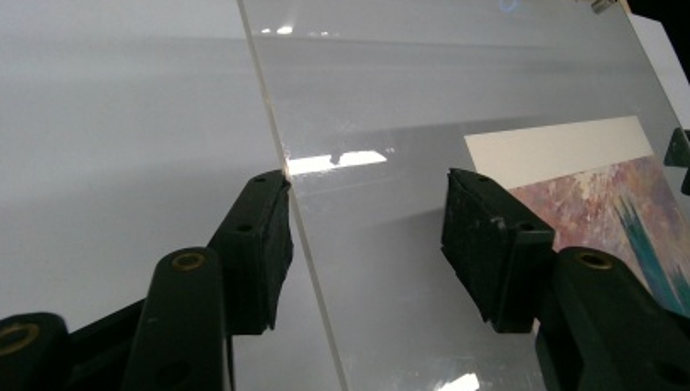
- Distance of the surface at (534, 60) from the lens? A rough figure will do.
- It's roughly 27 centimeters from the lens.
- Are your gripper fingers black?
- Yes, both of the fingers are black.
- How much distance separates the camera from the sheet at (391, 97)? A rough figure will do.
- Looks like 20 centimeters.
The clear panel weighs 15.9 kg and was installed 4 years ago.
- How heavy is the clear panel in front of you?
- 15.9 kg
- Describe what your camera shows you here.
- My two dark jaws are open above a pale surface, part of which is covered by a clear, glossy panel with a straight edge. On the right, partly behind one jaw, is a flat picture with a cream strip along its top and a painterly pinkish-purple area with teal strokes below.
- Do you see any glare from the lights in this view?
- Yes, there are bright white reflections on the glossy clear panel.
- Checking: how far is the surface at (106, 369) from the sheet at (391, 97)? A rough figure will do.
- Somewhere around 17 centimeters.
